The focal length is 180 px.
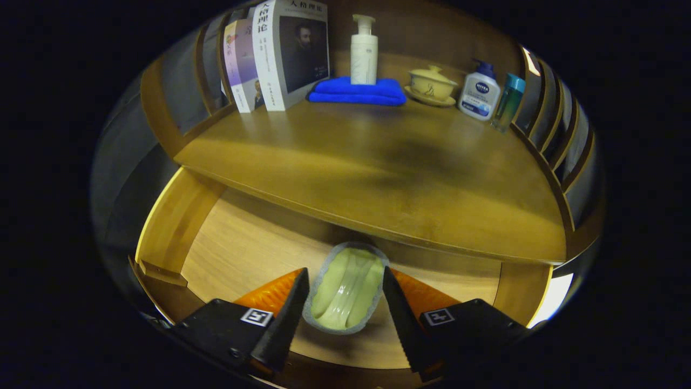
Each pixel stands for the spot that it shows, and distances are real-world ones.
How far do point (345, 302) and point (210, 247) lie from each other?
22.2 centimetres

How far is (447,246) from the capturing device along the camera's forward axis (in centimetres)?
9.4

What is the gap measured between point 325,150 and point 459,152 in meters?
0.130

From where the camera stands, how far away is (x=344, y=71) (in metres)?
0.266

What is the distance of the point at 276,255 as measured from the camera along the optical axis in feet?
0.650

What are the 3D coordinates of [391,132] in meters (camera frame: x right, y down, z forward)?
(0.042, -0.081, 0.163)

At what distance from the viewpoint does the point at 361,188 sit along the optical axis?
0.120 meters

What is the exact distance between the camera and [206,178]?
0.213m

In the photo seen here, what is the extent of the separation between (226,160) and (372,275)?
19.7 centimetres

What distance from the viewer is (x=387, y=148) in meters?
0.146

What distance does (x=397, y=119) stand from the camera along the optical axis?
18.0cm

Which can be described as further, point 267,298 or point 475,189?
point 475,189

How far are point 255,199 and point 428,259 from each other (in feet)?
0.876

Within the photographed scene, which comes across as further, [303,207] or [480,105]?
[480,105]

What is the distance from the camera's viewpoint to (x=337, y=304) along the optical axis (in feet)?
0.452

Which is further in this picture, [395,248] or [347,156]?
[395,248]

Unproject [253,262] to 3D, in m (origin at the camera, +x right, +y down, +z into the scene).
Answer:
(-0.124, 0.090, 0.192)
